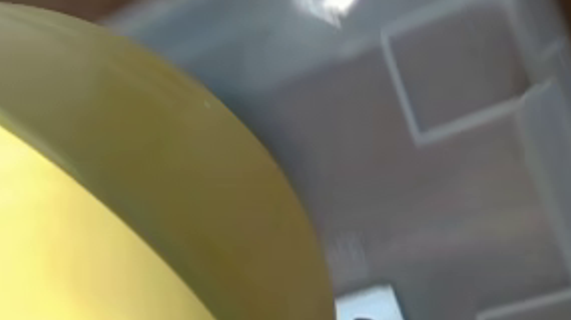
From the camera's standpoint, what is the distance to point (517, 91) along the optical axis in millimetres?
351

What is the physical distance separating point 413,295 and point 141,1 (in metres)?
0.278

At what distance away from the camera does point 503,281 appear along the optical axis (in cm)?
35.3

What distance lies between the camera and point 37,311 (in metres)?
0.135

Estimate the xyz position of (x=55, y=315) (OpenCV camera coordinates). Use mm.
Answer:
(-46, 31, 134)

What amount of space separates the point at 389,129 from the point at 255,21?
0.386 feet

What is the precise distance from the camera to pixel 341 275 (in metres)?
0.395

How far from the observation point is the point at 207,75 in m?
0.441

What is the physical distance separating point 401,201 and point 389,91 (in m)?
0.065

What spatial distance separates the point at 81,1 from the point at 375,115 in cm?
25.2

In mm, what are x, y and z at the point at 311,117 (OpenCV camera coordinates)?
(17, -27, 404)

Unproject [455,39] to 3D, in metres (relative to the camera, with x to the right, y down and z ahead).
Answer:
(0.098, -0.070, 0.366)

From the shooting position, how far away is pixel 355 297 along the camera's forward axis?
39.1cm

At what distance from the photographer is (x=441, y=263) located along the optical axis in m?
0.368

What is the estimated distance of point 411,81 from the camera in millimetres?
376

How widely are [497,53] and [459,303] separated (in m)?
0.142

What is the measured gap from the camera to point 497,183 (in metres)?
0.355
